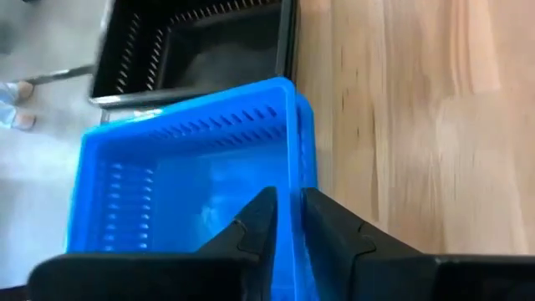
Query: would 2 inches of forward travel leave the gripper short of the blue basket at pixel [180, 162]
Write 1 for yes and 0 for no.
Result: 1
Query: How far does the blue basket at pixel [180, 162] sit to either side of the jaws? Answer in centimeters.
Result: left 8.7 centimeters
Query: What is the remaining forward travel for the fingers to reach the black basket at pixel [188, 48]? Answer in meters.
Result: around 0.286 meters
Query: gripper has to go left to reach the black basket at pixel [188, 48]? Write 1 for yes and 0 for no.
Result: 1
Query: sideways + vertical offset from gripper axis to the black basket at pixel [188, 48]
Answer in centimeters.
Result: left 11.8 centimeters, then up 6.3 centimeters
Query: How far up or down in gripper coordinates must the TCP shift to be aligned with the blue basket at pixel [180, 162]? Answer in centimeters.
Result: down 3.2 centimeters
